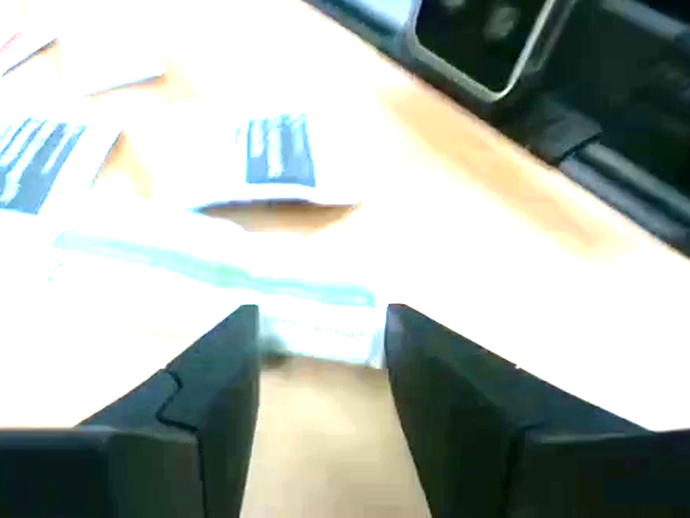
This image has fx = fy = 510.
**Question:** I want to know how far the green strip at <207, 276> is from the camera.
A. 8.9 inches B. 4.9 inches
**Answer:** B.

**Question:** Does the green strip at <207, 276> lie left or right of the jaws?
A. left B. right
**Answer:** A.

